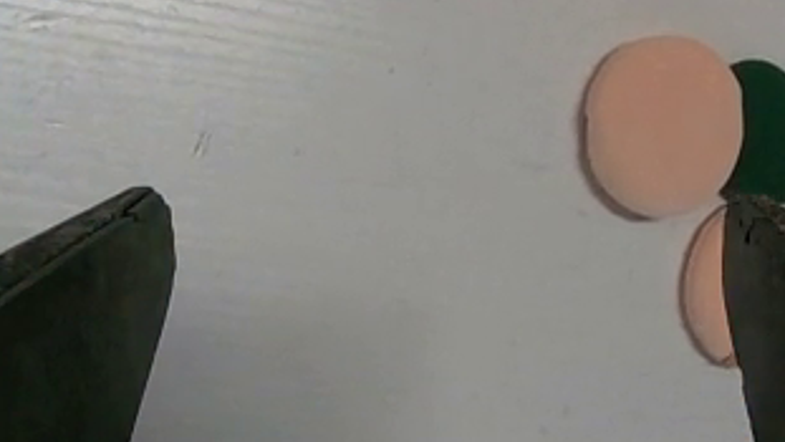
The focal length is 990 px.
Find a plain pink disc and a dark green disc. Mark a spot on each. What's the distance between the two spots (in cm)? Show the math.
Plain pink disc: at (662, 104), depth ≈ 32.2 cm
Dark green disc: at (781, 167), depth ≈ 35.0 cm
Gap in the image plane ≈ 5.2 cm
Depth gap = 35.0 − 32.2 = 2.8 cm
Distance = √(gap in the image plane² + depth gap²) = √(5.2² + 2.8²) = 5.9 cm
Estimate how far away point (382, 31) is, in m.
0.282
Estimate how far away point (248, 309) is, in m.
0.262
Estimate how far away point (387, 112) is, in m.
0.283
